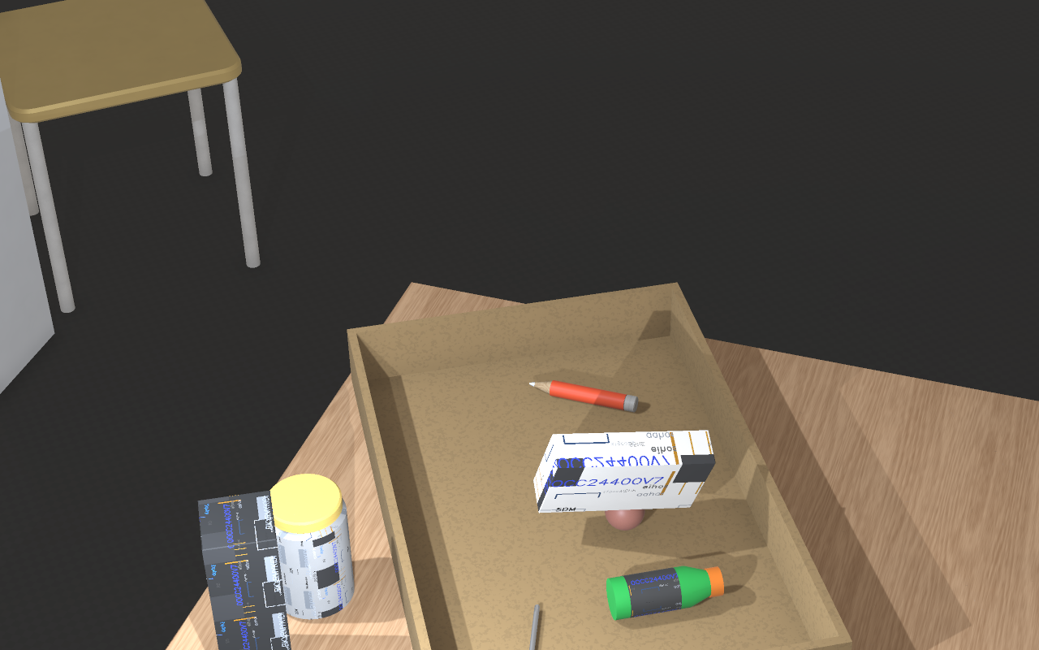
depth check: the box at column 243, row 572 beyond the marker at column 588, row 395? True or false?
False.
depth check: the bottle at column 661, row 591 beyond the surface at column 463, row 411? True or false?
False.
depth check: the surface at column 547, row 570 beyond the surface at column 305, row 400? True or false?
False.
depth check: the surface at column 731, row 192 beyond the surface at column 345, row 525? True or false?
True.
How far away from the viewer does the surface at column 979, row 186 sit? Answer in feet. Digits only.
12.9
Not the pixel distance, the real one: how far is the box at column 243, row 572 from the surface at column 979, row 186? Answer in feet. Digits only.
8.5
